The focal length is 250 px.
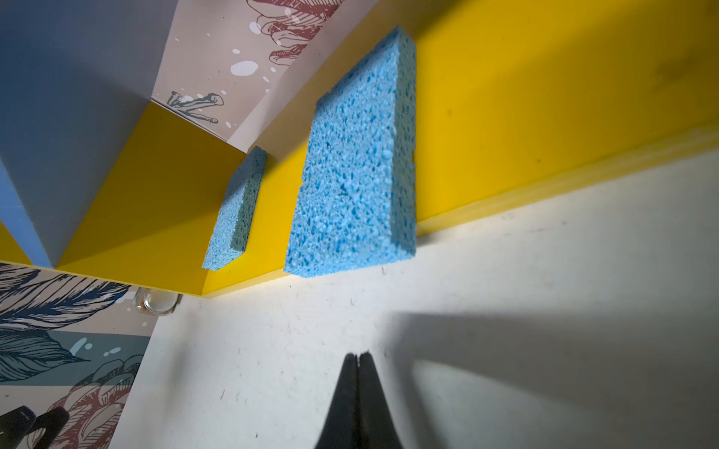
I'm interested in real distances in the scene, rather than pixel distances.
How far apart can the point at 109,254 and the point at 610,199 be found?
36.6cm

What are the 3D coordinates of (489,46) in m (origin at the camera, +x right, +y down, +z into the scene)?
(0.055, -0.069, 0.106)

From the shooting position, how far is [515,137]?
8.5 cm

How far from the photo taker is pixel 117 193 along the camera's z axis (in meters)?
0.264

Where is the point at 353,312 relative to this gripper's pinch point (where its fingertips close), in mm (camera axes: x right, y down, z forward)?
(-2, -6, 35)

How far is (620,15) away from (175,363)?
455 mm

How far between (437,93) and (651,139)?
0.077 m

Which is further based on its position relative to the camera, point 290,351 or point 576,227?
point 290,351

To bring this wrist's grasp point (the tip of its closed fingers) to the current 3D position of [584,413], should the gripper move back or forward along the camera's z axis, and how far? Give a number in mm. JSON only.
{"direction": "back", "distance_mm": 32}

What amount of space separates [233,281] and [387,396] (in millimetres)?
183

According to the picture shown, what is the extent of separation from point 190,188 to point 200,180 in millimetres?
17

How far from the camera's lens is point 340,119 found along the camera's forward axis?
0.147 m

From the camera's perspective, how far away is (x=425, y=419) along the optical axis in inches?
3.45

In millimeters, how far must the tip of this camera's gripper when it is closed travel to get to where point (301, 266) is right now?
52

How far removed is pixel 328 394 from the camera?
12.3 cm

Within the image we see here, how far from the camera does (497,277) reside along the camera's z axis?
0.282 feet

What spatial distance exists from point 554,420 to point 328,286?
0.110 meters

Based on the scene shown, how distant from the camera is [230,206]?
0.275 meters

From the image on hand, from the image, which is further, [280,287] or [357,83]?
[280,287]

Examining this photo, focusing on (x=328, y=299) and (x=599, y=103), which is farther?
(x=328, y=299)

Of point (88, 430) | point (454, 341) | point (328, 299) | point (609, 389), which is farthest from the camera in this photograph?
point (88, 430)

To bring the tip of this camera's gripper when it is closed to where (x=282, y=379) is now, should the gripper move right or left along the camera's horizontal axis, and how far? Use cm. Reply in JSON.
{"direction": "left", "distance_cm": 4.5}

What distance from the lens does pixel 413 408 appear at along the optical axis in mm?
92

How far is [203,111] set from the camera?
0.607 metres

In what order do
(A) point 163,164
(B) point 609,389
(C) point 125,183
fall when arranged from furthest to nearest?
(A) point 163,164 > (C) point 125,183 > (B) point 609,389

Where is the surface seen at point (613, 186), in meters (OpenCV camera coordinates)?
(0.072, -0.009, 0.072)

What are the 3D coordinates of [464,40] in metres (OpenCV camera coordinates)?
(0.049, -0.079, 0.117)
